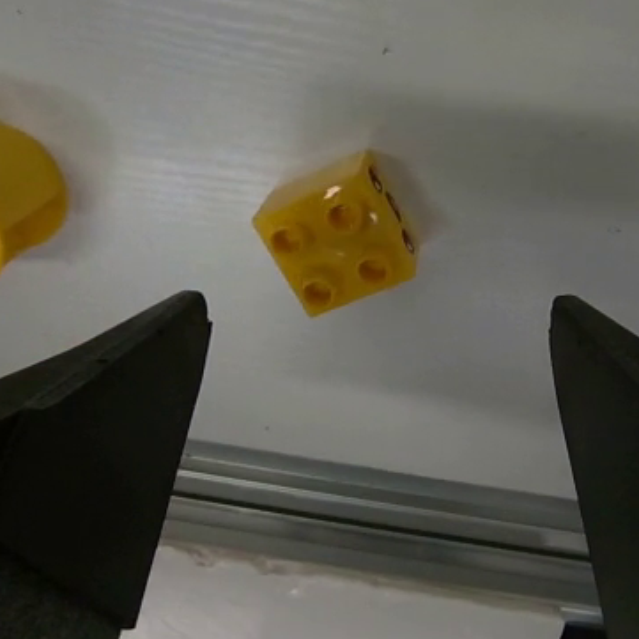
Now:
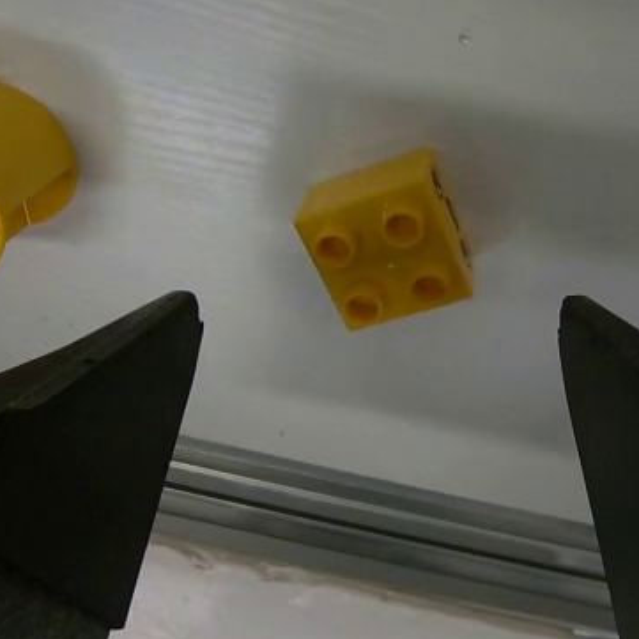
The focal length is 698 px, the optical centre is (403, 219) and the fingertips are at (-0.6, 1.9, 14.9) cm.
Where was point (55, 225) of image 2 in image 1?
[49, 247]
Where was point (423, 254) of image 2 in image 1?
[364, 240]
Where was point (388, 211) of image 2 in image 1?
[329, 204]
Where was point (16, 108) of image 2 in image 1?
[12, 142]
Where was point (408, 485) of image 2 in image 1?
[391, 472]
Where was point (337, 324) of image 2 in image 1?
[298, 311]
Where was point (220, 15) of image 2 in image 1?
[179, 49]
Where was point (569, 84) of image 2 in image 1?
[477, 81]
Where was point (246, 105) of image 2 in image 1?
[209, 125]
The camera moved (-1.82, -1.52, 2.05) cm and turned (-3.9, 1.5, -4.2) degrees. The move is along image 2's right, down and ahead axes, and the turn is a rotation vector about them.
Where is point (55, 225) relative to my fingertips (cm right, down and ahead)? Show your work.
In image 1: (49, 247)
Lens distortion: small
With the camera's turn undone = (49, 247) rotated by (3.9, -1.5, 4.2) degrees = (26, 173)
Disparity in y = 173 - 225 = -52 px
Pixels from centre = 173 - 219 = -46 px
Depth = (focal length * move down - pixels from centre * move ahead) / disparity = (698 * (-1.52) - (-46) * 2.05) / (-52) = (-1060.96 - (-94.3)) / (-52) = -966.66 / (-52) = 18.6 cm
Right of the camera = (x - centre x) * depth / focal length = (55 - 403) * 18.6 / 698 = -9.3 cm
Down from the camera = (y - centre y) * depth / focal length = (225 - 219) * 18.6 / 698 = 0.2 cm
From the fingertips = (right, down, depth) - fingertips = (-9.3, 0.2, 18.6) - (-0.6, 1.9, 14.9) = (-8.7, -1.7, 3.7) cm
If I closed now, would that point be between the fingertips? no
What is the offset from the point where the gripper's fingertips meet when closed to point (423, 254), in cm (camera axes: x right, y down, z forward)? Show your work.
In image 1: (364, 240)
Lens distortion: small
With the camera's turn undone = (364, 240) rotated by (3.9, -1.5, 4.2) degrees = (346, 189)
Disparity in x = 346 - 423 = -77 px
Pixels from centre = 346 - 403 = -57 px
Depth = (focal length * move right - pixels from centre * move ahead) / disparity = (698 * (-1.82) - (-57) * 2.05) / (-77) = (-1270.36 - (-116.85)) / (-77) = -1153.51 / (-77) = 15.0 cm
Right of the camera = (x - centre x) * depth / focal length = (423 - 403) * 15.0 / 698 = 0.4 cm
Down from the camera = (y - centre y) * depth / focal length = (254 - 219) * 15.0 / 698 = 0.8 cm
From the fingertips = (right, down, depth) - fingertips = (0.4, 0.8, 15.0) - (-0.6, 1.9, 14.9) = (1.0, -1.1, 0.1) cm
If I closed now, would that point be between the fingertips? maybe
